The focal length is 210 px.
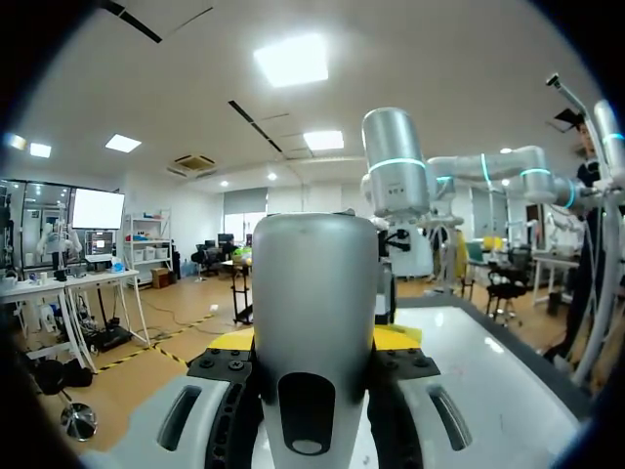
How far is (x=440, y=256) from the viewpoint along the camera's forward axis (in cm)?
204.1

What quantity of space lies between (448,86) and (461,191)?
3414mm

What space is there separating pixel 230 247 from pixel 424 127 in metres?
4.90

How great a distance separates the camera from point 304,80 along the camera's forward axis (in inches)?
62.80

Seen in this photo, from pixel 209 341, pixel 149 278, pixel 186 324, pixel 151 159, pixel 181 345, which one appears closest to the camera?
pixel 181 345

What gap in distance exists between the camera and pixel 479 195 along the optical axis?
3.89 m

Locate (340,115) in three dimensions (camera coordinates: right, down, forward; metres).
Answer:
(0.312, -1.713, 2.433)

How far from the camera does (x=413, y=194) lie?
0.27m

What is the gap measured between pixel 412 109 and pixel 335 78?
1.14 m

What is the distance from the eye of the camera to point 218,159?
11.818 ft

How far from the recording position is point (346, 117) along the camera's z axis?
97.71 inches

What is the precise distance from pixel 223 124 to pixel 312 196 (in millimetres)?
2975

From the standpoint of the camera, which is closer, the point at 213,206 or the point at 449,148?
the point at 449,148

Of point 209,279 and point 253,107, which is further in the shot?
point 209,279

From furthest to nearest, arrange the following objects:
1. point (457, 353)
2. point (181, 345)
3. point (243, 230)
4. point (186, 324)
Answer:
1. point (243, 230)
2. point (186, 324)
3. point (181, 345)
4. point (457, 353)

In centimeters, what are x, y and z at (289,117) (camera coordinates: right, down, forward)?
(-38.0, -169.1, 244.5)

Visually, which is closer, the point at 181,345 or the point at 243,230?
the point at 181,345

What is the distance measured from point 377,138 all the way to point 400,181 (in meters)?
0.08

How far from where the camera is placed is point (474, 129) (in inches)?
84.53

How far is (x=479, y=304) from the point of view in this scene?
2.15 metres

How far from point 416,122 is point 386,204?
299.2cm

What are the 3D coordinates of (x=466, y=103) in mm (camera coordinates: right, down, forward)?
(1847, -1720, 1617)

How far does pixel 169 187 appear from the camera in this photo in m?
4.04
